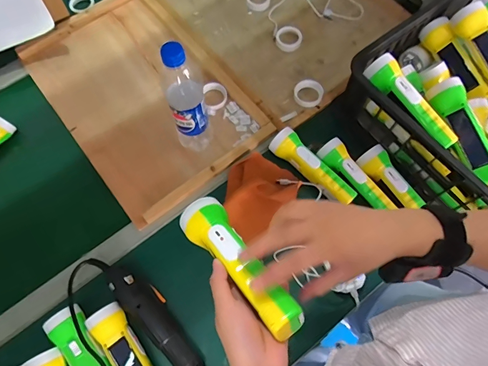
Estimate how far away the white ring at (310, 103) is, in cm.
67.8
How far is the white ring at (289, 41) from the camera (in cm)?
73.1
